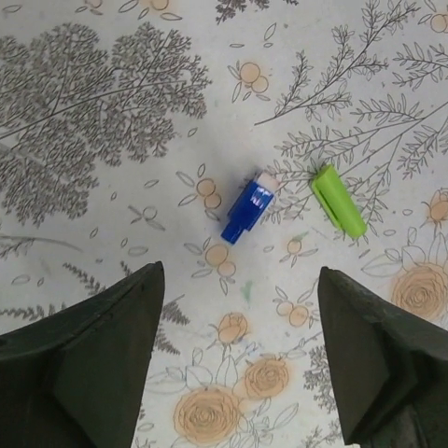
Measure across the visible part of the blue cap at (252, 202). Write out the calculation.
True size ~ 4.0 cm
Endpoints: (226, 239), (270, 177)
Apparent size = sqrt((270 - 226)**2 + (239 - 177)**2) = 76 px
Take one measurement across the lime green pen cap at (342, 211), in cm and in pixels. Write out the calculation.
True size ~ 4.2 cm
Endpoints: (319, 172), (358, 237)
Apparent size = sqrt((358 - 319)**2 + (237 - 172)**2) = 76 px
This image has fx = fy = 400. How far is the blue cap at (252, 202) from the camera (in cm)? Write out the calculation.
Depth = focal length * true size / apparent size = 400 * 4.0 / 76 = 21.1 cm
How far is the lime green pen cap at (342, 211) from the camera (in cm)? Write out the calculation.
Depth = focal length * true size / apparent size = 400 * 4.2 / 76 = 22.1 cm
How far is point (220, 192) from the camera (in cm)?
20.9
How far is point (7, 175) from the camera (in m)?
0.190
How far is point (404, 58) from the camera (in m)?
0.211
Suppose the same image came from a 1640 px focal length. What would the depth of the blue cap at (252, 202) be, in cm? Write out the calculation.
Depth = focal length * true size / apparent size = 1640 * 4.0 / 76 = 86.3 cm
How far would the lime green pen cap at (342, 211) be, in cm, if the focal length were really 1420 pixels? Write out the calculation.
Depth = focal length * true size / apparent size = 1420 * 4.2 / 76 = 78.5 cm
